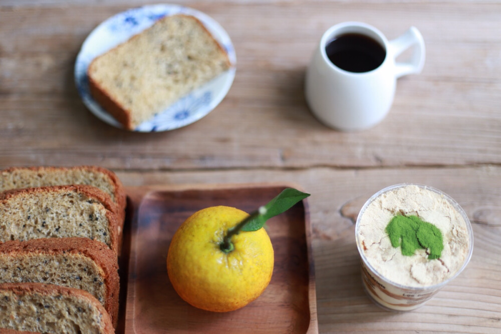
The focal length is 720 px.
how far away is the loaf slice near (155, 68) from the camera in this shot
Use a full sentence.
The z-distance from the camera to the loaf slice near (155, 68) is 66.1 cm.
Are the camera and the yellow citrus fruit near (218, 265) more than 35 cm apart? Return a boolean.
True
Guess how far the white ceramic mug near (362, 87) is from the lens. Use a full sentence.
The white ceramic mug near (362, 87) sits 60.5 cm from the camera.
